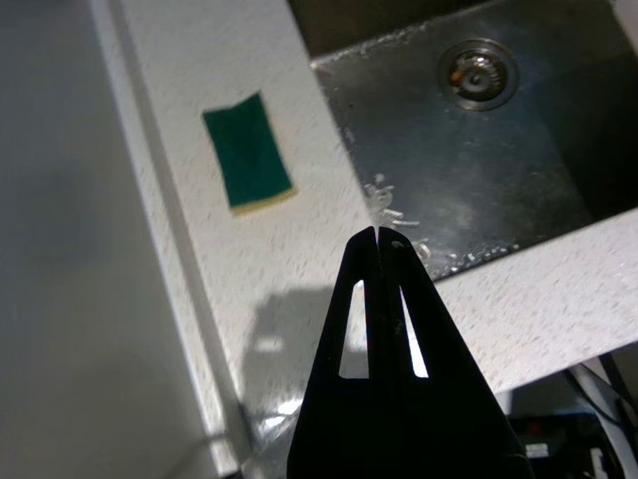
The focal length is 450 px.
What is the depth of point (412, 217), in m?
0.625
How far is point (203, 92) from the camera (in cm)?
42.8
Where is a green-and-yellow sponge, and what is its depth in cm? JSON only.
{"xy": [248, 153], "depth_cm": 41.2}
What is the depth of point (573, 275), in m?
0.376
